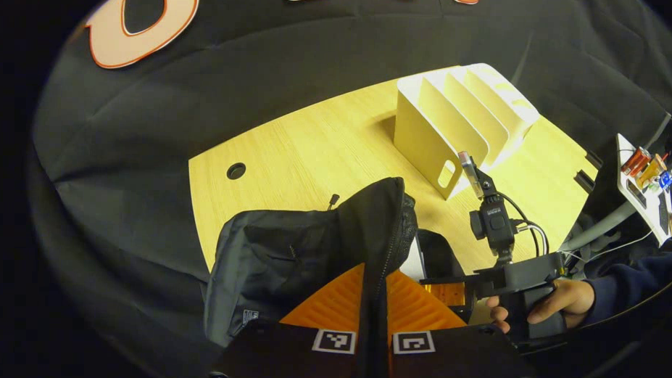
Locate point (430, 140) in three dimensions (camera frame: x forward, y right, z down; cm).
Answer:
(41.1, 18.2, -10.7)

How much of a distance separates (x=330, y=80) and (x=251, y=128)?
289 mm

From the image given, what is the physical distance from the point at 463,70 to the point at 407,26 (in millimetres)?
232

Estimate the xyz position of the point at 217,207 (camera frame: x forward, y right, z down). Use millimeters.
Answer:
(519, -295, 52)

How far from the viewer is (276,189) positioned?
53.0 cm

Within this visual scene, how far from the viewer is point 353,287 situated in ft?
0.370

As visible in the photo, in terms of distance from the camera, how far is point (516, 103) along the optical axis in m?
0.432

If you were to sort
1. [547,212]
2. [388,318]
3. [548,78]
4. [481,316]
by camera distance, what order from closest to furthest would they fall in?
[388,318]
[481,316]
[547,212]
[548,78]

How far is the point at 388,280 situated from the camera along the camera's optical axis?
4.62 inches

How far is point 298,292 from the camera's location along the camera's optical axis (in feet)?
1.140

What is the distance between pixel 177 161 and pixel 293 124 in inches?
15.40

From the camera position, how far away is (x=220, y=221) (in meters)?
0.494

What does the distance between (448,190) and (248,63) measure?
0.568 meters

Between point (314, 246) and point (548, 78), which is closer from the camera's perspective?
point (314, 246)

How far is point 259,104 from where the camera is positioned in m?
0.589

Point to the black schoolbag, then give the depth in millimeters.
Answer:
(288, 260), 378 millimeters

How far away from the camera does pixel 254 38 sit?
39.4cm

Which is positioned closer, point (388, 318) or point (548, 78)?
point (388, 318)

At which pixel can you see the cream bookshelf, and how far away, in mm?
(460, 119), 411 mm
